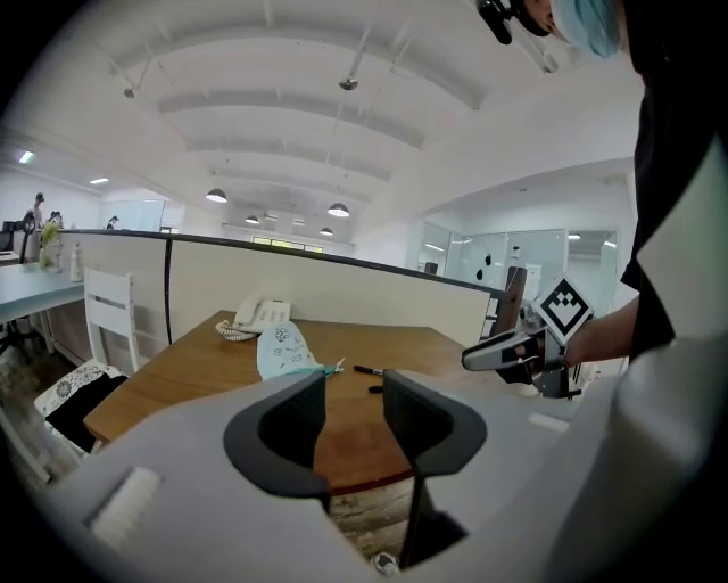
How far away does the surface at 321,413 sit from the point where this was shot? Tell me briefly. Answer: Maybe 0.10 m.
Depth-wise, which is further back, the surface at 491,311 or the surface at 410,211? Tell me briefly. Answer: The surface at 410,211.
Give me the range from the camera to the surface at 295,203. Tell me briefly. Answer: It's about 5.02 m away.
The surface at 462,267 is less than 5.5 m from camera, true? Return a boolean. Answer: true
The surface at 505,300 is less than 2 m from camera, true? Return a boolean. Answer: true
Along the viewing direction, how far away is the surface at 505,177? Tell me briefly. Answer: Around 1.55 m.
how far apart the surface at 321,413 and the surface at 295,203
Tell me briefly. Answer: approx 6.06 m
